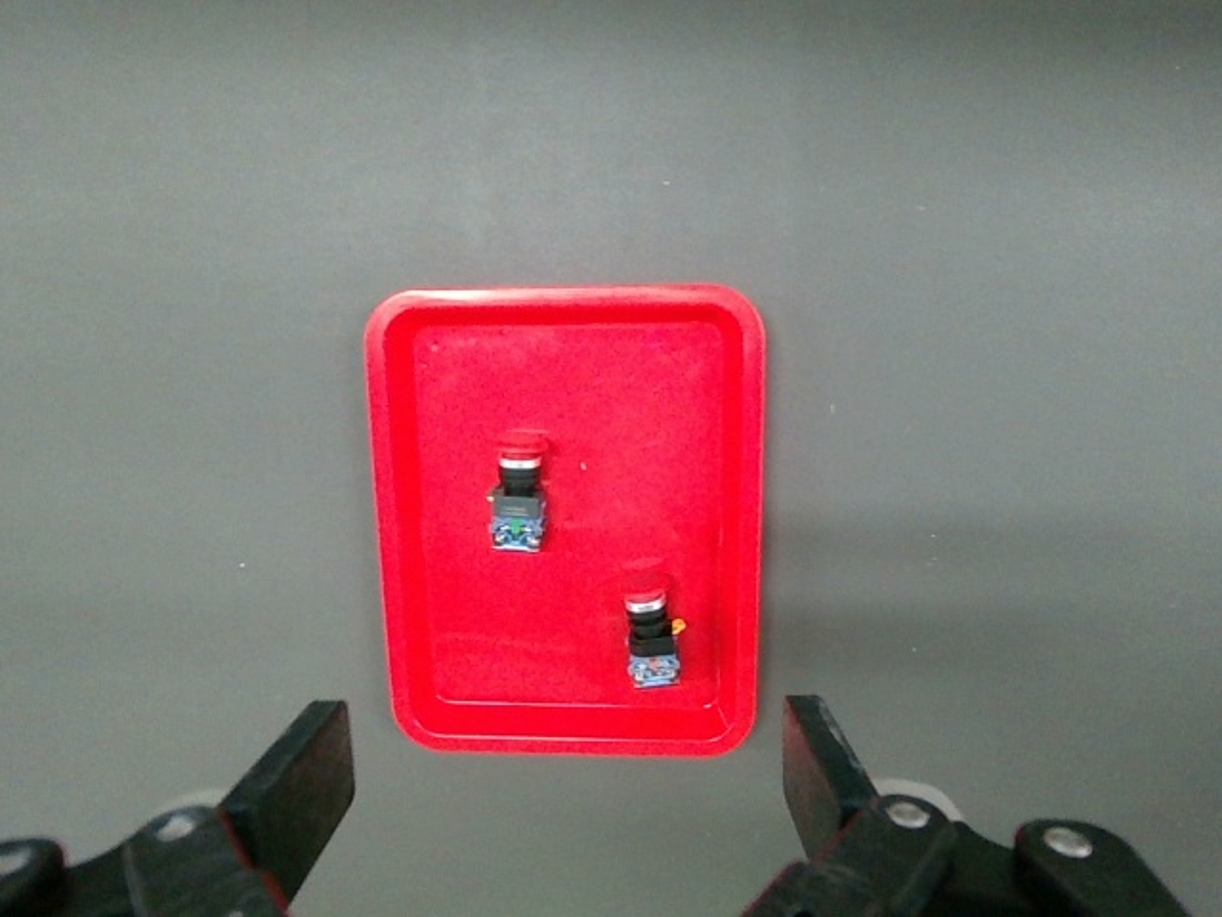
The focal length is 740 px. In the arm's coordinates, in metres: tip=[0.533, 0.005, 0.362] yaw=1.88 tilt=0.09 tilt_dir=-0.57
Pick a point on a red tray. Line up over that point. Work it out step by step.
Red tray: at (638, 381)
Going straight down, the gripper lands at: (639, 478)
Error right in the image ≈ 0.001 m
Error up in the image ≈ 0.068 m
Image right, in the arm's axes = (cos(yaw), sin(yaw)) = (cos(1.88), sin(1.88)) = (-0.304, 0.953)
Image up, in the arm's axes = (-sin(yaw), cos(yaw)) = (-0.953, -0.304)
Move = error right * image right + error up * image up = 0.001 * (-0.304, 0.953) + 0.068 * (-0.953, -0.304) = (-0.065, -0.020) m
Goal = tip + move = (0.533, 0.005) + (-0.065, -0.020) = (0.468, -0.015) m
Length of the move = sqrt((-0.065)^2 + (-0.020)^2) = 0.068 m
Lined up to begin with (within 0.02 m)? 0.068 >= 0.02, so no
